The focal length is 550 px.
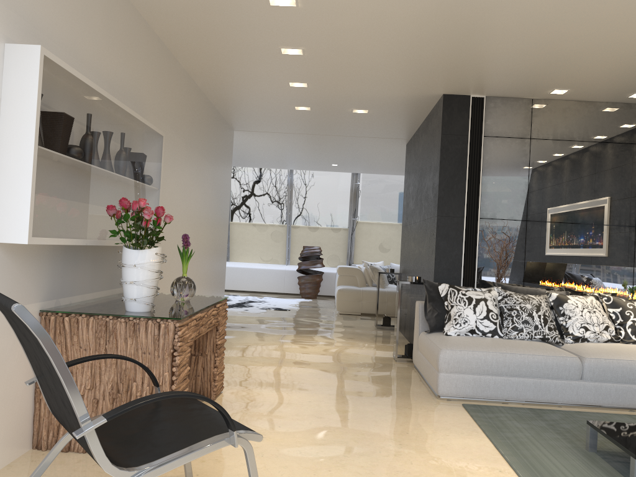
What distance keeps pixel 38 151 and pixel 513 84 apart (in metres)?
4.46

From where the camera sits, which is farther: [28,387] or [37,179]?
[28,387]

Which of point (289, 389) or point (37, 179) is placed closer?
point (37, 179)

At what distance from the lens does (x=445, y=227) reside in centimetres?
586

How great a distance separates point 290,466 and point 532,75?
4132 mm

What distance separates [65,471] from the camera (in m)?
2.72

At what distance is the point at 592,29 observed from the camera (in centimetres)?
407

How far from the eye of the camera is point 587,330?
197 inches

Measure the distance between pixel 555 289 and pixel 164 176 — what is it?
4.15 meters

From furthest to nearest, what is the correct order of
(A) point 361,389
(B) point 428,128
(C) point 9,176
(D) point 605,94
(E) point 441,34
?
(B) point 428,128, (D) point 605,94, (A) point 361,389, (E) point 441,34, (C) point 9,176

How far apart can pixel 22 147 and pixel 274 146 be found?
710 cm

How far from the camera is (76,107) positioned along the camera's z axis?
9.61 feet

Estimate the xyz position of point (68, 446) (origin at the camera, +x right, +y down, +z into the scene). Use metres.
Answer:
(-1.34, 1.12, 2.96)

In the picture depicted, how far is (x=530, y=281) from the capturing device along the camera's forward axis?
5836 millimetres

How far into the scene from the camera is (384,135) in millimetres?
8159

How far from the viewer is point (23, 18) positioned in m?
2.69

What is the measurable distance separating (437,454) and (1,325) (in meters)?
2.46

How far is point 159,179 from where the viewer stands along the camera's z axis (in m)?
4.39

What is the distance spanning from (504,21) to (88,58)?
9.45ft

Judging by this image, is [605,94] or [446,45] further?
[605,94]

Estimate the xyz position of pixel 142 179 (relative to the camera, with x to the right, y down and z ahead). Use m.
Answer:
(-1.28, -0.43, 4.00)

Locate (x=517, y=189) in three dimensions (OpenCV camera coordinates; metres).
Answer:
(2.12, -0.52, 5.86)

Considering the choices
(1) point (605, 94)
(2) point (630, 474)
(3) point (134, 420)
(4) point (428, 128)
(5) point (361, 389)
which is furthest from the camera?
(4) point (428, 128)
